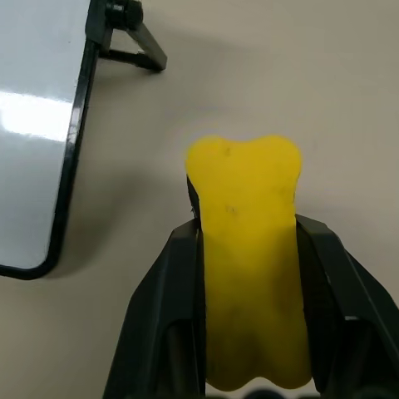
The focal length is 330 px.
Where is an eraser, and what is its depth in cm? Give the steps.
Location: (249, 258)
Edges: (242, 141), (252, 378)
Apparent size = √((252 - 242)² + (378 - 141)²) = 237 px
Actual size ≈ 6.1 cm
Depth = focal length · actual size / apparent size = 330 · 6.1 / 237 = 8.5 cm
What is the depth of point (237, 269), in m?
0.080
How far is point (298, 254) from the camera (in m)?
0.083
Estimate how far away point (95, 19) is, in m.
0.117
